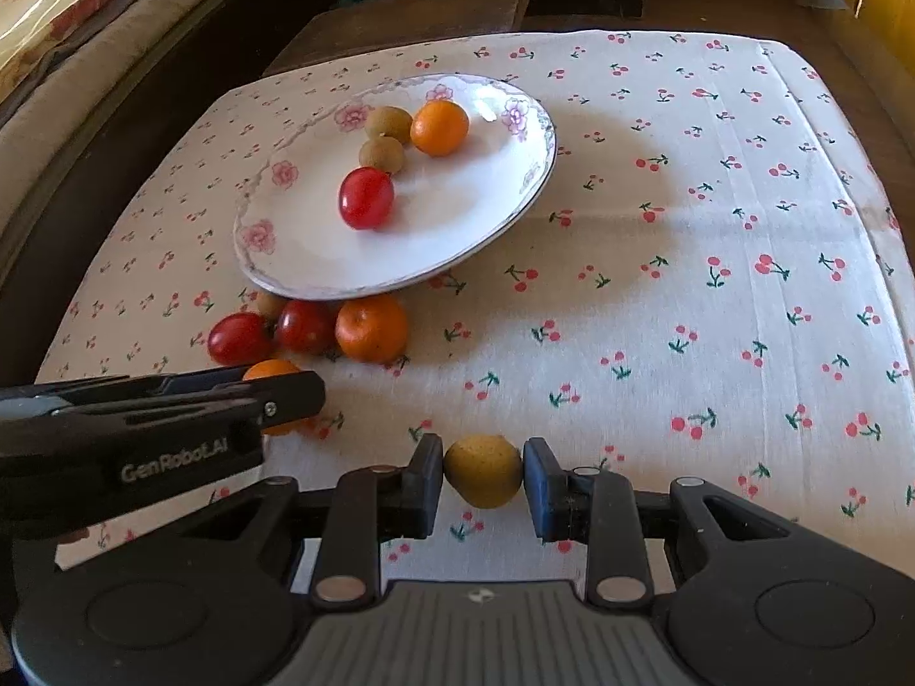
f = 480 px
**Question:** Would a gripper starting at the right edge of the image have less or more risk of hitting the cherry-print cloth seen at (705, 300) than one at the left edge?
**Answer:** more

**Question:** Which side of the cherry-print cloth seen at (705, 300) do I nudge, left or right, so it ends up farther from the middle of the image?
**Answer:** left

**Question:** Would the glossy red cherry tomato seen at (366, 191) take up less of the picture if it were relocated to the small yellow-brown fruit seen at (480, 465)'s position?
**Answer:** no

